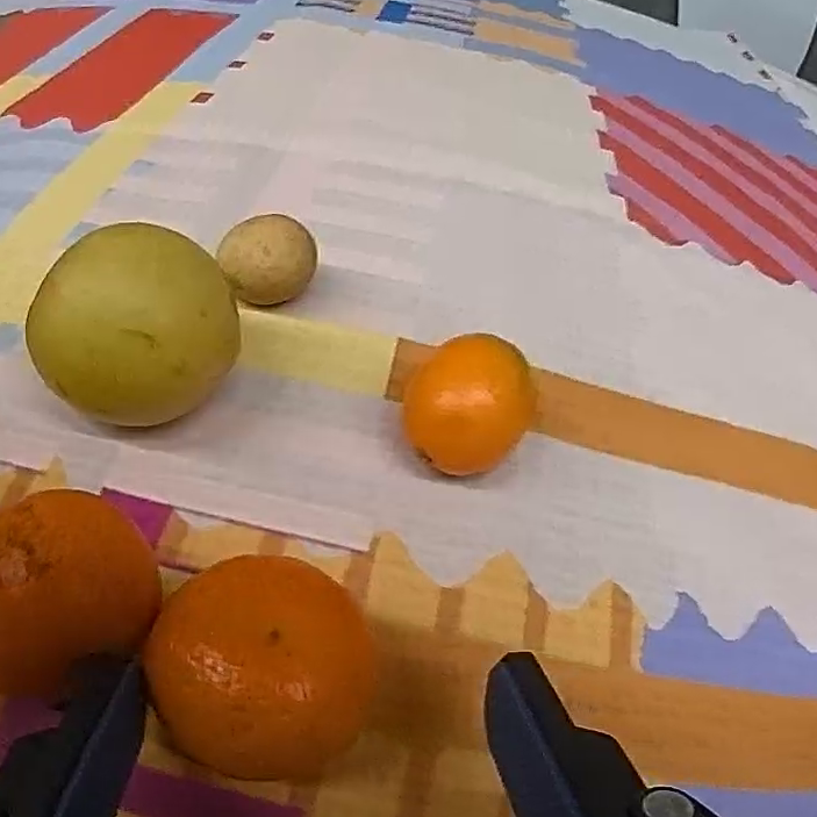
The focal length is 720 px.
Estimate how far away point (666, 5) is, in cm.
53.9
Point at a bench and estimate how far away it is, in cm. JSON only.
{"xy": [712, 279], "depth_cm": 24.4}
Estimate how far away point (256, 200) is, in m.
0.241
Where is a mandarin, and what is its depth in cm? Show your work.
Pixel: (262, 663)
Edge pixels: (157, 619), (367, 716)
Span in pixels = √((367 − 157)² + (716 − 619)²) = 231 px
Physical span ≈ 3.8 cm
Distance from the camera = focal length × physical span ÷ span in pixels = 720 × 3.8 ÷ 231 = 11.8 cm
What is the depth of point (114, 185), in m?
0.243
